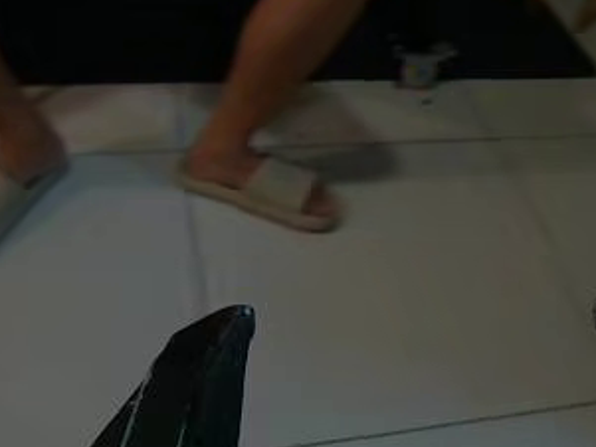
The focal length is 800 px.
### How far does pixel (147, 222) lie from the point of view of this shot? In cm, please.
112 cm.

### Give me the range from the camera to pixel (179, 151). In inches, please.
49 in.

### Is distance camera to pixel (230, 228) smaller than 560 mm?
No.

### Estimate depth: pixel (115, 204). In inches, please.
45 in.

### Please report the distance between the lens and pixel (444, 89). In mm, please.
1416 mm.

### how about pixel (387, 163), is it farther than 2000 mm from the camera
No.

